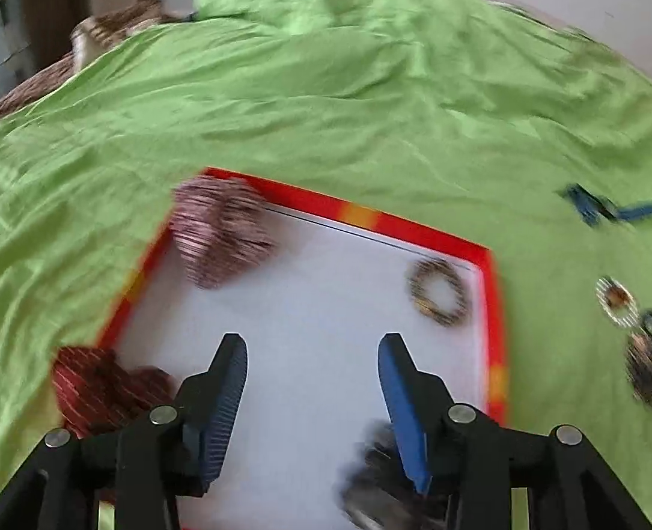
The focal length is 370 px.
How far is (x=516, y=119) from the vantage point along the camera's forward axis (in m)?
0.48

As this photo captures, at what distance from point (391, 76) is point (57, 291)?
49.8 centimetres

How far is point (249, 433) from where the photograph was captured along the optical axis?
209mm

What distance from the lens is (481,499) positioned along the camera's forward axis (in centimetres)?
5.2

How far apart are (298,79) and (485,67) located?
0.932 feet

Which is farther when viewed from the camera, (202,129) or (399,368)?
(202,129)

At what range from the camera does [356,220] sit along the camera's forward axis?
0.31 metres

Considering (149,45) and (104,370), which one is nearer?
(104,370)

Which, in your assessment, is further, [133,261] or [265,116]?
[265,116]

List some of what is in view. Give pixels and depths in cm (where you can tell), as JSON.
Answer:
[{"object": "white-and-red ring", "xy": [618, 303]}, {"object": "pink striped scrunchie", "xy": [221, 237], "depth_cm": 25.8}, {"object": "beaded bracelet", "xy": [438, 292]}, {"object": "dark striped scrunchie", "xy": [651, 369]}]

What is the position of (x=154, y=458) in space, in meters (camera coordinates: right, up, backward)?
(-0.033, -0.039, -0.060)

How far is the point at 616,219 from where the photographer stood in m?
0.43

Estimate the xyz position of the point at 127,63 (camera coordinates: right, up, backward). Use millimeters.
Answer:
(-286, 289, -419)

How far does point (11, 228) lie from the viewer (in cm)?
24.0

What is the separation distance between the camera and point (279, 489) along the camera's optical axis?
19.0cm

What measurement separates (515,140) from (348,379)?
0.42 m

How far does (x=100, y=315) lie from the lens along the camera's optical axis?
0.23 meters

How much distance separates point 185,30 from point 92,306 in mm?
446
